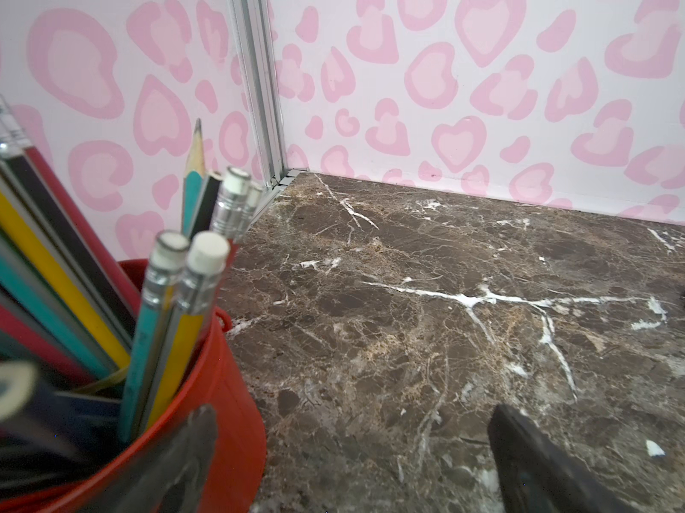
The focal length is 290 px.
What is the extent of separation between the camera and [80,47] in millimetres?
238

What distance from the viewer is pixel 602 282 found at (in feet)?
0.918

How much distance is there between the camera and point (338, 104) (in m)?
0.434

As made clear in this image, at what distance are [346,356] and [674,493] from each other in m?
0.208

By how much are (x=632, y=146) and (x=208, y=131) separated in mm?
540

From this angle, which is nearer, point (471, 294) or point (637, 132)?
point (471, 294)

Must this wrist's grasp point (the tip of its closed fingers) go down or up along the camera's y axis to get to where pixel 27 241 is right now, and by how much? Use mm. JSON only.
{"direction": "up", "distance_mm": 55}

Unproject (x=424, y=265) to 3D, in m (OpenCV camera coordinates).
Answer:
(0.087, 0.009, 0.304)

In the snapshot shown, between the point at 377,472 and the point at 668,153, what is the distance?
1.585 feet

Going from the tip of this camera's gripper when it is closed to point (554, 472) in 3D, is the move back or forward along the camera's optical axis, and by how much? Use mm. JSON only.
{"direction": "back", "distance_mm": 30}

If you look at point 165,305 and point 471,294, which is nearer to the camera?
point 165,305

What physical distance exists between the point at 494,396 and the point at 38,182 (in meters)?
0.258

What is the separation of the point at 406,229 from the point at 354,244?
7.0cm

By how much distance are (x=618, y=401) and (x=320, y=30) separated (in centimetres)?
48.1

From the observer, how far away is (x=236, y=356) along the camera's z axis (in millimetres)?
232

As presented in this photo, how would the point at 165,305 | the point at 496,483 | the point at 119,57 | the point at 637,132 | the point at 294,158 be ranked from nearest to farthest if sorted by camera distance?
the point at 165,305, the point at 496,483, the point at 119,57, the point at 637,132, the point at 294,158

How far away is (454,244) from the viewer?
12.93 inches

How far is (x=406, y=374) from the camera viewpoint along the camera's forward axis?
217 millimetres

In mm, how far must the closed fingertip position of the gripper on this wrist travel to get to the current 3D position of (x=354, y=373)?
128

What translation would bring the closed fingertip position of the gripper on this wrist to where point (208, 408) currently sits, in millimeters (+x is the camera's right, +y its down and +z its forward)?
(-44, -6, -3)

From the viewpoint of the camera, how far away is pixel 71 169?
24.6 cm

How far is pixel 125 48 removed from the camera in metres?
0.269

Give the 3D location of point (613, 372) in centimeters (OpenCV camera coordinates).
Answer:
(20.7, 8.3, 21.2)

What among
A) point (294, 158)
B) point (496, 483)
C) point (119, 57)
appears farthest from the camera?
point (294, 158)

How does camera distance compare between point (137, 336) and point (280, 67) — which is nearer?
point (137, 336)

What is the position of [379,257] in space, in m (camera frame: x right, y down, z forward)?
(0.040, 0.002, 0.315)

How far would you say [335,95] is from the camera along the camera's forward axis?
0.428m
